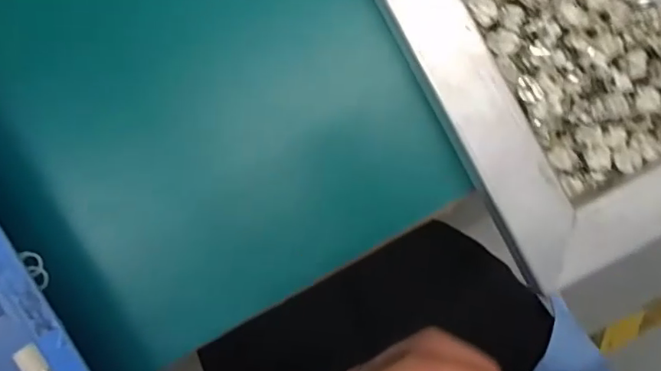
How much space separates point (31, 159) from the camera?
1.066ft

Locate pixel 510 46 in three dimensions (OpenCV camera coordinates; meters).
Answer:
(0.100, -0.078, 0.300)

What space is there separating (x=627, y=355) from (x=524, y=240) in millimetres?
984

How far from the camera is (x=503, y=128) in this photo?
29.6cm

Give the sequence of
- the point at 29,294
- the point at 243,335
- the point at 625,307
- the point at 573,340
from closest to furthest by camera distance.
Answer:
the point at 29,294, the point at 243,335, the point at 573,340, the point at 625,307

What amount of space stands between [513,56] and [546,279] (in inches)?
4.97

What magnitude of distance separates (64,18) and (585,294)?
103.3 centimetres

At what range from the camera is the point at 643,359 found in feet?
3.657

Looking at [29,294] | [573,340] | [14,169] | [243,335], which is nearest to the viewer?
[29,294]

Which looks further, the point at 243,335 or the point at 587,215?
the point at 243,335

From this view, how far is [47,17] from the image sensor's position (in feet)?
1.053

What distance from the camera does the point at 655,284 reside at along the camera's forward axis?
1.093 metres

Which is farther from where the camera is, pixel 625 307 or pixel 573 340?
pixel 625 307

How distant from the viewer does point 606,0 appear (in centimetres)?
30.2

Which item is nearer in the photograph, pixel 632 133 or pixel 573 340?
pixel 632 133

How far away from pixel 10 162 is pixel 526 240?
0.305 m

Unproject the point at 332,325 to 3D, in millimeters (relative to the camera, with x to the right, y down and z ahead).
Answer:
(1, 115, 449)

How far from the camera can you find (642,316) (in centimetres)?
110.2

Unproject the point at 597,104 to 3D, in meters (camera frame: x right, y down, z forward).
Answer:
(0.150, -0.046, 0.308)

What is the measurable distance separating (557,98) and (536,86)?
1.3cm

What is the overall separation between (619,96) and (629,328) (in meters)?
0.962

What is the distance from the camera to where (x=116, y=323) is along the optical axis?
345 millimetres

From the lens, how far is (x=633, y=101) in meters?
0.311
